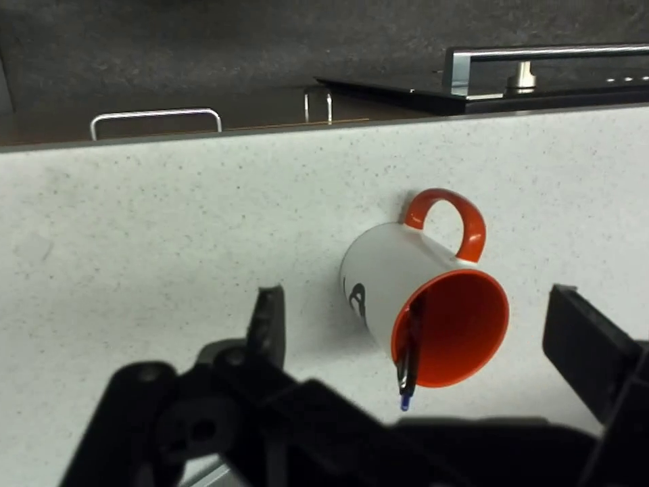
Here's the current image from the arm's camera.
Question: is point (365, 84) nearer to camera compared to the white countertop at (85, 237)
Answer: No

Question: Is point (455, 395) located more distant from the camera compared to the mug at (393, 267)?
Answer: Yes

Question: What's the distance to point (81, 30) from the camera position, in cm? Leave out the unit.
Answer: 105.2

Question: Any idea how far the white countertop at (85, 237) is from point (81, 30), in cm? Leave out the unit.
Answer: 92.9

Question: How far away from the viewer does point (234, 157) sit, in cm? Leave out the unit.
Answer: 33.4

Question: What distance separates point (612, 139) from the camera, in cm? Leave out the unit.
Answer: 42.2

